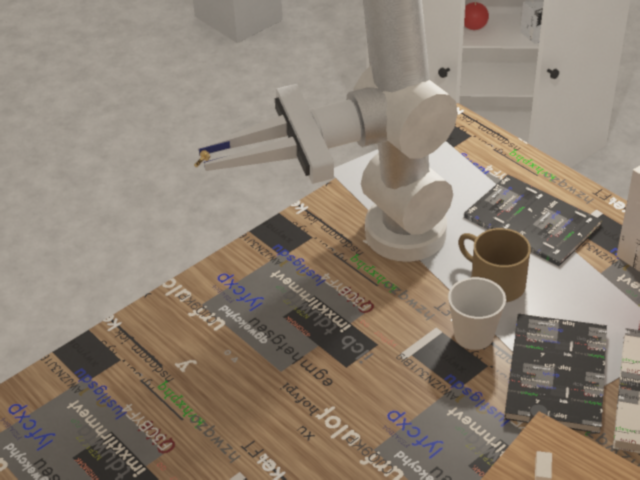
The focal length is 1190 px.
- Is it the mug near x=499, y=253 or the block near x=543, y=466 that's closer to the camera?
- The block, it seems.
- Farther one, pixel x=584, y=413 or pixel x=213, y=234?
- That would be pixel x=213, y=234.
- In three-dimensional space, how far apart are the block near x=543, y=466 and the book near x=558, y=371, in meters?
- Estimated: 0.36 m.
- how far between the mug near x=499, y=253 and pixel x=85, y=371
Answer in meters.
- Close to 0.65 m.
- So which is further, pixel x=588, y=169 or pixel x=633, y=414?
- Pixel x=588, y=169 is farther.
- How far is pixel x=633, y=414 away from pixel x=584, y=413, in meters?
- Straight line: 0.06 m.
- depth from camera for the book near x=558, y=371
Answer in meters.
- I'd say 1.67 m.
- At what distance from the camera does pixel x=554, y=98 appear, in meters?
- About 3.09 m from the camera.
